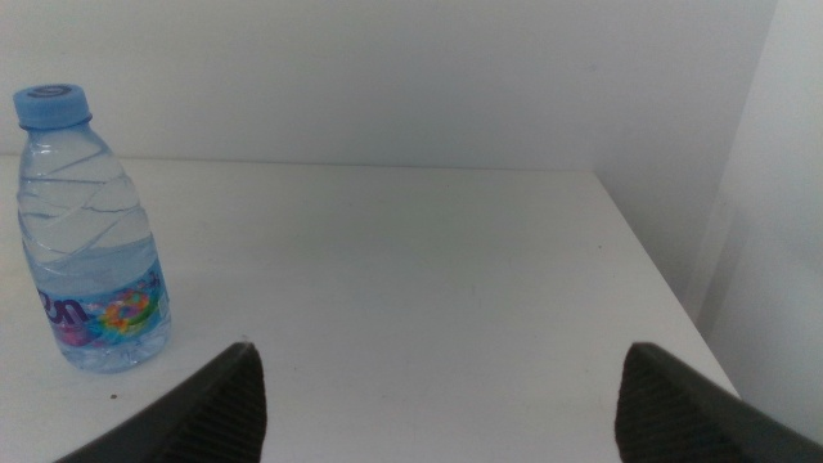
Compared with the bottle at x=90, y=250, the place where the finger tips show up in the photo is lower.
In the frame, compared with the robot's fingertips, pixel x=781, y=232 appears higher.
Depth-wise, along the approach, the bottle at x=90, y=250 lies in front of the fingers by 185 mm.
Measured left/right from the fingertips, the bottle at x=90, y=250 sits 177 mm to the left.
